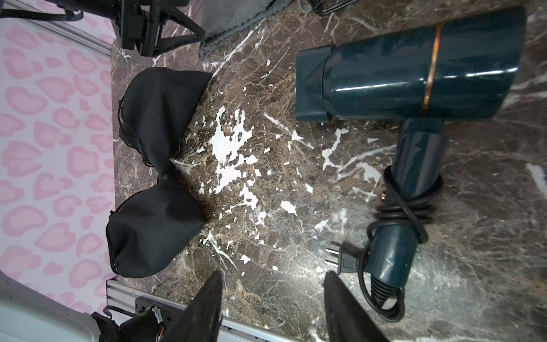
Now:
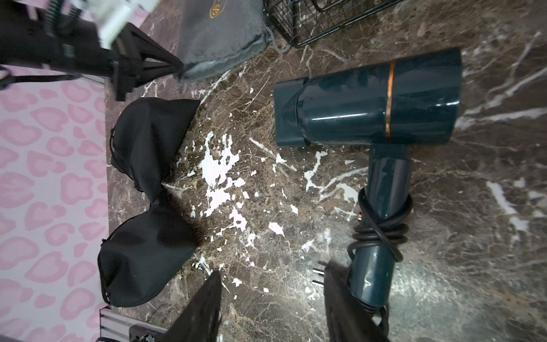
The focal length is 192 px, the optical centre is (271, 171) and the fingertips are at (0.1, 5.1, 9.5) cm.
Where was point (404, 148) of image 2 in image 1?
[441, 122]
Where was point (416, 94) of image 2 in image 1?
[466, 60]
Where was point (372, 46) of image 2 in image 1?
[408, 13]
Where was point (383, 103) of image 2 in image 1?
[425, 70]
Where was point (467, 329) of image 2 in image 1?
[487, 315]
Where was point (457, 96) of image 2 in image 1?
[517, 61]
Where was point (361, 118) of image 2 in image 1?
[397, 87]
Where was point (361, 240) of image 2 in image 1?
[384, 219]
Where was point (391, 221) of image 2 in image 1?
[419, 200]
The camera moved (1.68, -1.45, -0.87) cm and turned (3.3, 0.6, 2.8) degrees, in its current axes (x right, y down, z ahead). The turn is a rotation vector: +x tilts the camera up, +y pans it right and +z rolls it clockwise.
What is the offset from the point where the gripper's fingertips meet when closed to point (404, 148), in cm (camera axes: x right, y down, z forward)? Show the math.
Same point in image 1: (441, 122)
Lens distortion: small
With the camera's turn undone = (441, 122) rotated by (-3.3, -0.6, -2.8) degrees = (433, 126)
Disparity in x = 433 - 404 = 29 px
Pixels from centre = 433 - 271 = 162 px
Depth = (focal length · move right - pixels from centre · move ahead) / disparity = (192 · 1.68 - 162 · (-0.87)) / 29 = (322.56 - (-140.94)) / 29 = 463.5 / 29 = 16.0 cm
Right of the camera = (x - centre x) · depth / focal length = (404 - 271) · 16.0 / 192 = 11.1 cm
Down from the camera = (y - centre y) · depth / focal length = (148 - 171) · 16.0 / 192 = -1.9 cm
From the fingertips = (right, down, depth) - fingertips = (11.1, -1.9, 16.0) - (0.1, 5.1, 9.5) = (11.0, -7.0, 6.5) cm
If I closed now, would that point be between the fingertips? no
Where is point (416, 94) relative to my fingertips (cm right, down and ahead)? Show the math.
Same point in image 1: (466, 60)
Lens distortion: small
With the camera's turn undone = (466, 60) rotated by (-3.3, -0.6, -2.8) degrees = (451, 66)
Disparity in x = 451 - 416 = 35 px
Pixels from centre = 451 - 271 = 180 px
Depth = (focal length · move right - pixels from centre · move ahead) / disparity = (192 · 1.68 - 180 · (-0.87)) / 35 = (322.56 - (-156.6)) / 35 = 479.16 / 35 = 13.7 cm
Right of the camera ≈ 10.4 cm
Down from the camera ≈ -5.2 cm
From the fingertips = (right, down, depth) - fingertips = (10.4, -5.2, 13.7) - (0.1, 5.1, 9.5) = (10.3, -10.3, 4.2) cm
If I closed now, would that point be between the fingertips? no
